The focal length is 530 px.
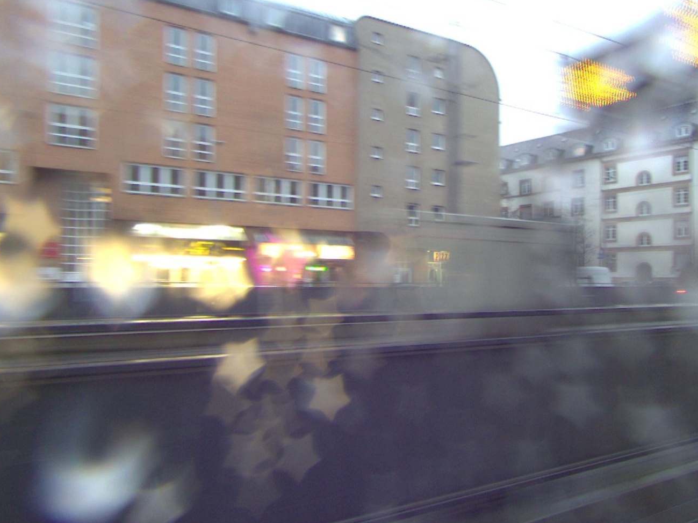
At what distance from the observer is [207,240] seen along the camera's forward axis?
32.8 meters

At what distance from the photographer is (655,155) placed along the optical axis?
54.6m

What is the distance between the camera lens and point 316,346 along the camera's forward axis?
1066 centimetres

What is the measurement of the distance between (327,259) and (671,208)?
37964 mm

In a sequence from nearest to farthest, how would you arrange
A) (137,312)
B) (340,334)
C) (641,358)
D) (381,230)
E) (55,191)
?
(641,358) < (340,334) < (137,312) < (55,191) < (381,230)

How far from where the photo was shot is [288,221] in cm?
3592

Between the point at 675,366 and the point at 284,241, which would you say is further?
the point at 284,241

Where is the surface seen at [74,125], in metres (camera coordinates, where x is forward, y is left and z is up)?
(32.80, 16.70, 7.93)

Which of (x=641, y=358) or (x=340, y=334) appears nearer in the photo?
(x=641, y=358)

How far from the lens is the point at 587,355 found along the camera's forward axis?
2.94 m

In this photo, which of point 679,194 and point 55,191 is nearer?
point 55,191

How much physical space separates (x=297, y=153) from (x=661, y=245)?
40533mm

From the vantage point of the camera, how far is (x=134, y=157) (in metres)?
31.5

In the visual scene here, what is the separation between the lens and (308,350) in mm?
10332

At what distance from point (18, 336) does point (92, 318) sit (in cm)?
353

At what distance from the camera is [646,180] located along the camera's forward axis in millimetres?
55273

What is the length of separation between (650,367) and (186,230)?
3174 cm

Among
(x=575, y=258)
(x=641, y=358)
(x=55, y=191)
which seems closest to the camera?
(x=641, y=358)

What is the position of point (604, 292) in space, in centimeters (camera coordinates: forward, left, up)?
(318, -156, -18)

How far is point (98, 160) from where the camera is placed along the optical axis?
30.6 metres

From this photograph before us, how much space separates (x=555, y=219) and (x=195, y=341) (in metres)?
8.64

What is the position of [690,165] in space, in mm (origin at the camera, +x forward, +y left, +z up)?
(51984, -34210, 9315)

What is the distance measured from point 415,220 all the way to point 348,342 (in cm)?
2992
